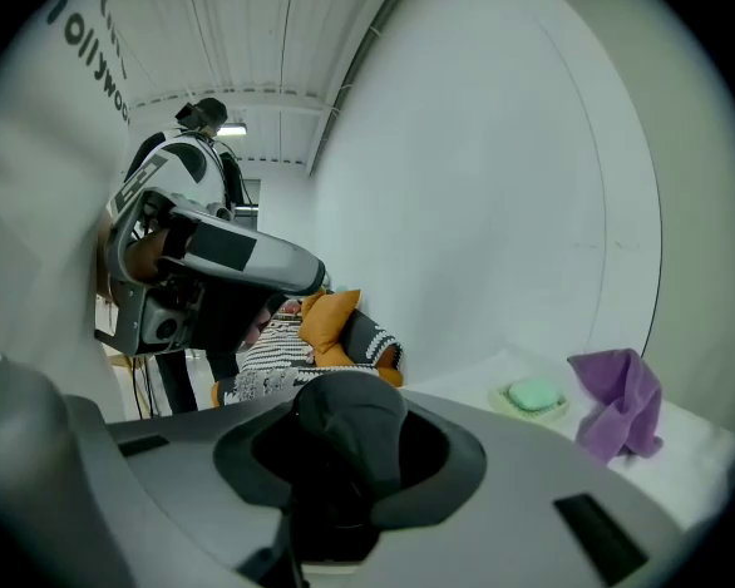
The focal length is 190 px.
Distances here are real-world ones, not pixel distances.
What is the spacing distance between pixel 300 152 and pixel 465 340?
395.9 cm

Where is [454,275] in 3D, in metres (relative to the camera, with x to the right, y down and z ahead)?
(0.235, -0.050, 0.488)

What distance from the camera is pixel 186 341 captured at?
113mm

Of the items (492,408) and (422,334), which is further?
(422,334)

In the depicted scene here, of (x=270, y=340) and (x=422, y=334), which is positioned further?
(x=270, y=340)

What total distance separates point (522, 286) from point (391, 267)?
528mm

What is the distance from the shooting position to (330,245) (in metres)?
1.912

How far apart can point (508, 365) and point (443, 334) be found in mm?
234

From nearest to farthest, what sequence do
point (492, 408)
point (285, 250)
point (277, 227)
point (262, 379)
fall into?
point (285, 250), point (492, 408), point (262, 379), point (277, 227)

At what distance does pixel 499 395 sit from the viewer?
0.752ft

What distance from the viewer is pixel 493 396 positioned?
0.762ft

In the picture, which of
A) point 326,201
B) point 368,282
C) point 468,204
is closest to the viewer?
point 468,204

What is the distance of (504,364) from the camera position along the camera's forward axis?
296 mm

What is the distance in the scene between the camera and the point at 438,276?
548mm

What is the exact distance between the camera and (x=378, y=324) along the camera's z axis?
91.6 cm

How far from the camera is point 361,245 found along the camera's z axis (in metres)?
1.117

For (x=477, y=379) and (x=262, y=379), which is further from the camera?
(x=262, y=379)

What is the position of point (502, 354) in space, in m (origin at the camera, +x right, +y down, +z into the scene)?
(0.267, 0.117, 0.324)

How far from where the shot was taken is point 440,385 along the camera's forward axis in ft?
0.827

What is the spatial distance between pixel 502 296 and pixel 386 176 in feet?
2.485

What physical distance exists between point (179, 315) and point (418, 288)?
620 mm

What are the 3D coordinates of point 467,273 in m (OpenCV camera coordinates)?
(0.252, -0.050, 0.450)

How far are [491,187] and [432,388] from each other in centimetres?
44.2
